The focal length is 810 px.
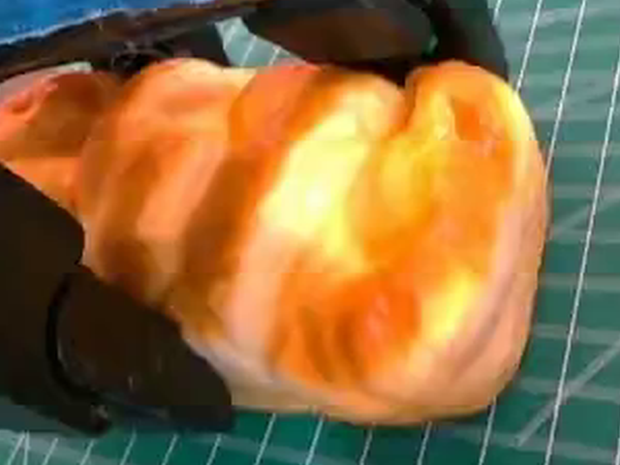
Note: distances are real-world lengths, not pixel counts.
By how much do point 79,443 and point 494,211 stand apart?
0.098 metres

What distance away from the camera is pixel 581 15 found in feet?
0.574

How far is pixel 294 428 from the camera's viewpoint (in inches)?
5.68

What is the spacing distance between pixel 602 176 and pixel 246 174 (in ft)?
0.224

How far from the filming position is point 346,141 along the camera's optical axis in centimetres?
12.0

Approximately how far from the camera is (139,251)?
12.2cm

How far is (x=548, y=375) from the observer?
5.15 inches

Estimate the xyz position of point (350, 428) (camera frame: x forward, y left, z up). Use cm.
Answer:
(14.0, -0.7, -3.3)

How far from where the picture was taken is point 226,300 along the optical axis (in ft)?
0.387

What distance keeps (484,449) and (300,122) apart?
5.8 centimetres

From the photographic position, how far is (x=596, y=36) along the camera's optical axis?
170 millimetres

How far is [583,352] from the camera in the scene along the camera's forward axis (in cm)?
13.1

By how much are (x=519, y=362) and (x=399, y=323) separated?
0.033 meters

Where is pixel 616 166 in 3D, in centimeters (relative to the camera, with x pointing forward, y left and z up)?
(14.9, -5.5, 1.2)

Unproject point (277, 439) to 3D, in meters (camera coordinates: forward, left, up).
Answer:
(0.144, 0.006, -0.037)

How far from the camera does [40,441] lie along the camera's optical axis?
0.549 feet
